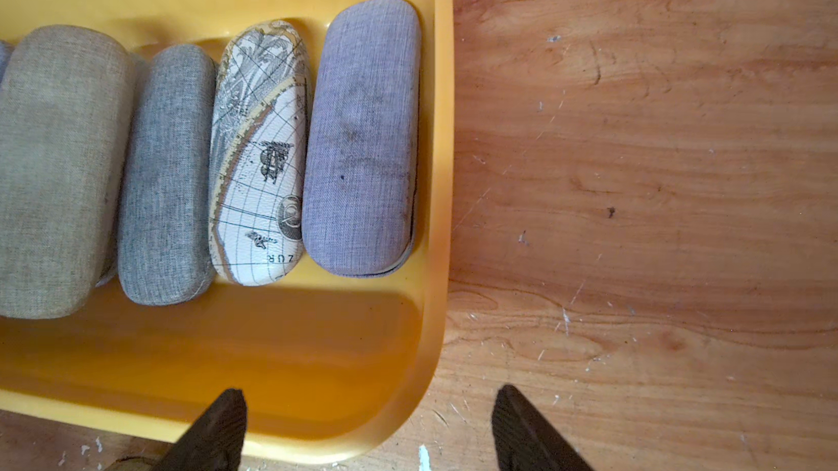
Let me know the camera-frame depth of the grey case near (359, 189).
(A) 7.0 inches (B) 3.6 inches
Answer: (A) 7.0 inches
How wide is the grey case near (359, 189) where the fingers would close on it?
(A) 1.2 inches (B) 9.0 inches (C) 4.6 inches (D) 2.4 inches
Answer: (D) 2.4 inches
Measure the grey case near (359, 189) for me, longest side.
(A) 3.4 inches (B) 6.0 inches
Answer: (B) 6.0 inches
